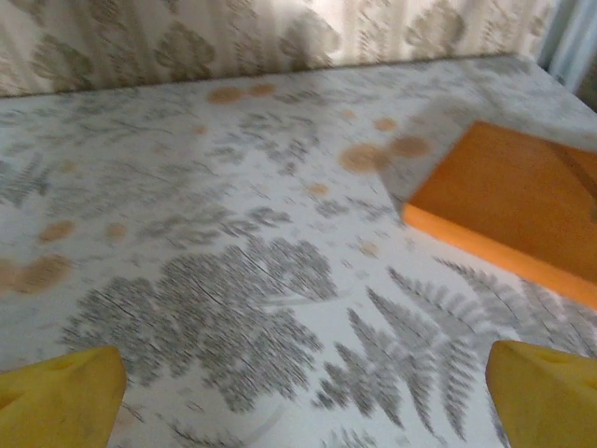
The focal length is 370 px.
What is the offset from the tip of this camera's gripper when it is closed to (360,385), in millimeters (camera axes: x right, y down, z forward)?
(27, 41, 80)

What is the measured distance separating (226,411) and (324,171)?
183 millimetres

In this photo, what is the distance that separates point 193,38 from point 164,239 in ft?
0.866

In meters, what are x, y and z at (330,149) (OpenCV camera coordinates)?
(0.025, -0.062, 0.306)

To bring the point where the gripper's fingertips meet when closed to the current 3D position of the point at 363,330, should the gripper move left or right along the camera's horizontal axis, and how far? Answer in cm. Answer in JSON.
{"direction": "right", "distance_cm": 3.2}

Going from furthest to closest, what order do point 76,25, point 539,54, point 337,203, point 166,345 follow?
point 539,54
point 76,25
point 337,203
point 166,345

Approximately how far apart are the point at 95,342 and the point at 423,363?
0.571ft

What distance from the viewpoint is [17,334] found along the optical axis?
203 mm

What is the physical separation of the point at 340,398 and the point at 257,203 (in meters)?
0.146

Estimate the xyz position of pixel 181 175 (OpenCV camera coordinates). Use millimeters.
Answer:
(-97, -40, 295)

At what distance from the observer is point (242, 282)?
0.219m

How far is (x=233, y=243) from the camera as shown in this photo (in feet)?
0.791

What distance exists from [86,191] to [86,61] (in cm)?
21.1

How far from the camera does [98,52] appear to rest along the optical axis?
40.3cm

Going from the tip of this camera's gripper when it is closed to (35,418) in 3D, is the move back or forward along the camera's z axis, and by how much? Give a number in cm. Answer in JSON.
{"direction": "back", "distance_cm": 2.8}

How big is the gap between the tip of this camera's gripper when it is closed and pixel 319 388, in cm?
9.1

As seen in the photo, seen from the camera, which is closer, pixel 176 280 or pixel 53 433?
pixel 53 433

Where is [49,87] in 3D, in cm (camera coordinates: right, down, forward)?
(-29.7, -16.1, 42.6)

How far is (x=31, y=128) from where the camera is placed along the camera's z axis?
0.365 m

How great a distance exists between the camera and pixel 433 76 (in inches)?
15.30

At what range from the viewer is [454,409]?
0.163 meters

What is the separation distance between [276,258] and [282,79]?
252 millimetres

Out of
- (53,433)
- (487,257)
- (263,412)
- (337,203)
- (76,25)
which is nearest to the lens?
(53,433)

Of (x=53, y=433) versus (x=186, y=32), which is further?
(x=186, y=32)

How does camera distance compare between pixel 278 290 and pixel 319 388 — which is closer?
pixel 319 388

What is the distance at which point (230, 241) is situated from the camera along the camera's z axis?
242mm

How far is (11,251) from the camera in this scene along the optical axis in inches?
9.79
